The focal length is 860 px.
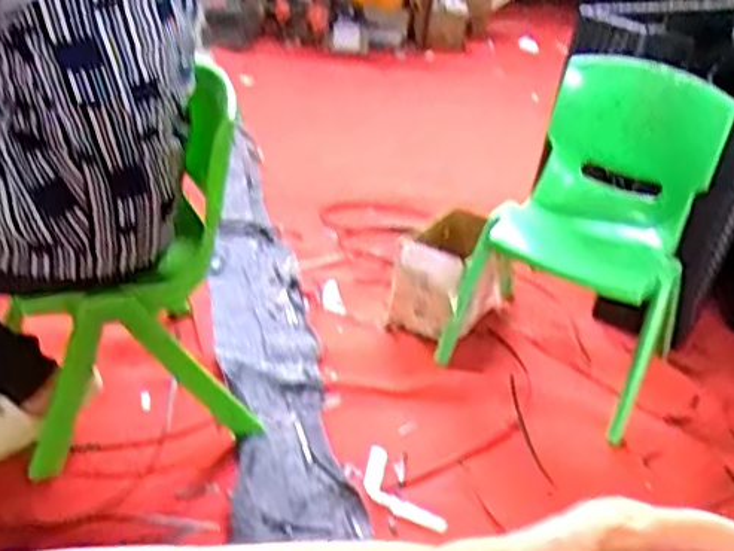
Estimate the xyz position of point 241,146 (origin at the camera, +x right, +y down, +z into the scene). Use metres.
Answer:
(-0.318, -0.327, 2.186)

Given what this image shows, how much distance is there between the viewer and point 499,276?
165.0cm

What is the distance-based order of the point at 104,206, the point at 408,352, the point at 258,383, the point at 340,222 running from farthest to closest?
the point at 340,222, the point at 408,352, the point at 258,383, the point at 104,206

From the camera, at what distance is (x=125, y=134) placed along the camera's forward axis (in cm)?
110.8

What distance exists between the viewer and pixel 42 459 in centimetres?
119.0

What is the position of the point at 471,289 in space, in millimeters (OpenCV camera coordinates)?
(184, 25, 1530)

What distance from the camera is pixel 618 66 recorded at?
145.1 cm

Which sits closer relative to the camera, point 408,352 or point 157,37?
point 157,37

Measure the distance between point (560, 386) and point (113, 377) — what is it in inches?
30.35

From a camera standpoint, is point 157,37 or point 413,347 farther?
point 413,347

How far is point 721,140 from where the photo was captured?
142.2cm

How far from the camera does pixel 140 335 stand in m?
1.147

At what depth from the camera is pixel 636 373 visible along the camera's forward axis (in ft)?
4.527

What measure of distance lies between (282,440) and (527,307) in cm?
77.5

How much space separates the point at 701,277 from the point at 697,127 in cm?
28.8

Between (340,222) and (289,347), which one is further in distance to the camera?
(340,222)

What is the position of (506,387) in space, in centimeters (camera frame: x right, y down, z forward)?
(23.6, 19.0, 146.4)

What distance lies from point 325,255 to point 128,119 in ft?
2.525

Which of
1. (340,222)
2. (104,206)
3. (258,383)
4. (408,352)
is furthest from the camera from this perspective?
(340,222)

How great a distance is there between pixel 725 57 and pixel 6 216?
168.5cm

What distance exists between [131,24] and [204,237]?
283 mm

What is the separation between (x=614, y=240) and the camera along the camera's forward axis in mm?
1477

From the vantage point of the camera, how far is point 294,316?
1570mm
